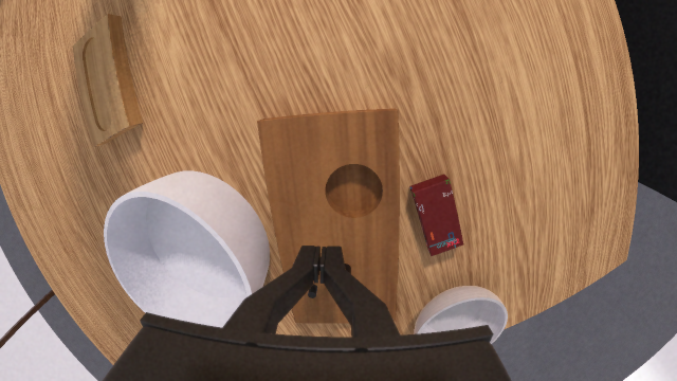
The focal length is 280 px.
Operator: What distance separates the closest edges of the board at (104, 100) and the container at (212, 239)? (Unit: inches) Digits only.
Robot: 2
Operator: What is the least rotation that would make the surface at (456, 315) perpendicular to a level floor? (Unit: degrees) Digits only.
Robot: 90
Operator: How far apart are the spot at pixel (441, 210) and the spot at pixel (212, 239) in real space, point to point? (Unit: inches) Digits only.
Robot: 7
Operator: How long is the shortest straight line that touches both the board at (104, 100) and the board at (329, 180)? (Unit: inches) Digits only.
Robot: 4
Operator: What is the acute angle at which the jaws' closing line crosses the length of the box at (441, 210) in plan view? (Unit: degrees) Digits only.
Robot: 68
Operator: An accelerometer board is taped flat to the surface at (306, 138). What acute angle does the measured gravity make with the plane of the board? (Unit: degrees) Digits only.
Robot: 90
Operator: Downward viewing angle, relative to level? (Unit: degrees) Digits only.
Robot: 70
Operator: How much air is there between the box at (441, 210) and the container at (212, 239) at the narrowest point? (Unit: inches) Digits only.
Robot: 4
